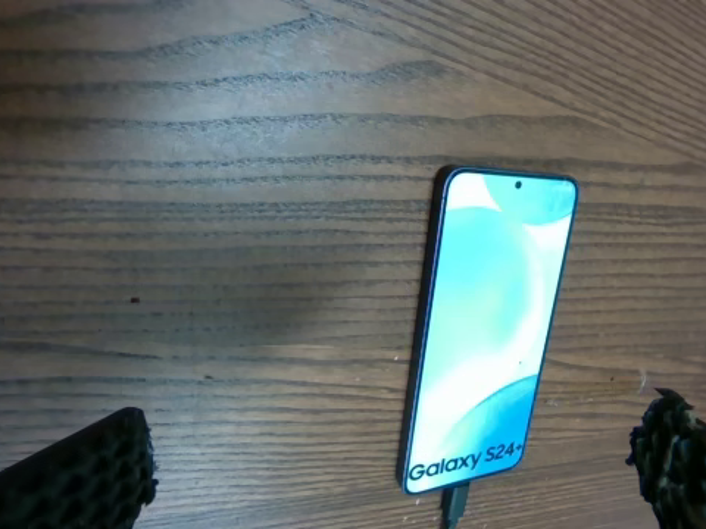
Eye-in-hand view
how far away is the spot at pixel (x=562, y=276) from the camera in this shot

Roughly 22.6 cm

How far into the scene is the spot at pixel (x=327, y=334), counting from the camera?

Roughly 19.5 cm

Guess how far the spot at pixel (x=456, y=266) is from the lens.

Roughly 20.0 cm

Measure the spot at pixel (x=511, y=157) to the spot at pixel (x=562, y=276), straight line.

Roughly 6.5 cm

